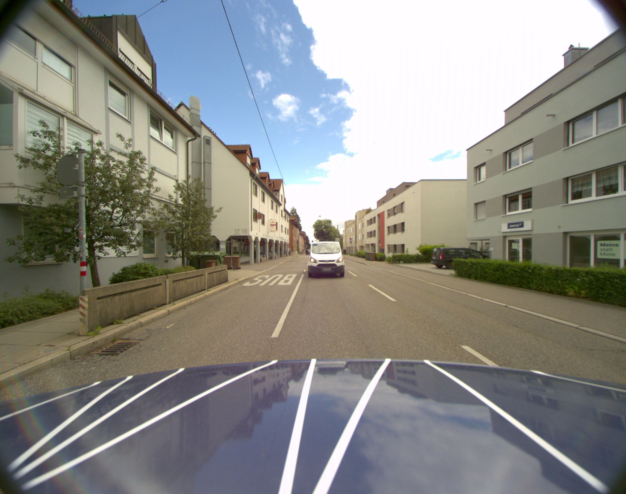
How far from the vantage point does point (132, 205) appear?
685 centimetres

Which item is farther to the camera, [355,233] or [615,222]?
[355,233]

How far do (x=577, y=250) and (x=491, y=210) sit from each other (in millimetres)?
4740

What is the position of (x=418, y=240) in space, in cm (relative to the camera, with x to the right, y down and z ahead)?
(1234, -109, 2600)

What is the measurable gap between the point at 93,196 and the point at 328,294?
7674mm

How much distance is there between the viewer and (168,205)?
11471 mm

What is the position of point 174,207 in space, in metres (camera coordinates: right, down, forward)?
(-7.33, -2.22, 11.48)

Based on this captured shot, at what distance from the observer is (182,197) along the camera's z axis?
1160 centimetres

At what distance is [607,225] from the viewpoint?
30.1 ft

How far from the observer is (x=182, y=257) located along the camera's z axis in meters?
12.7

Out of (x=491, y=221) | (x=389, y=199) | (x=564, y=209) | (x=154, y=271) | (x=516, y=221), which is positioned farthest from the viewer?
(x=389, y=199)

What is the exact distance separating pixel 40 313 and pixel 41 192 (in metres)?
2.61

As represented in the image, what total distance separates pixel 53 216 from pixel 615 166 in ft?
62.2

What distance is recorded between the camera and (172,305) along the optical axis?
6361mm

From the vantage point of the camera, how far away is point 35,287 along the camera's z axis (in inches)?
239

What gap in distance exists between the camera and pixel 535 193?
12138 millimetres

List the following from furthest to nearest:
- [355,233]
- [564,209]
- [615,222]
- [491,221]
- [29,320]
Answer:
[355,233] > [491,221] > [564,209] > [615,222] > [29,320]

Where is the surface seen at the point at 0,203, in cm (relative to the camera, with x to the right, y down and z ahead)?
(-745, -108, 522)

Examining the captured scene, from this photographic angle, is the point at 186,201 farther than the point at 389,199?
No

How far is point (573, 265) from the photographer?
10.8 meters

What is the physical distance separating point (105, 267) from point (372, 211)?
49465 mm

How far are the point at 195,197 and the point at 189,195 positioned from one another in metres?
0.26

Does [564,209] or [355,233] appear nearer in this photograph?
[564,209]
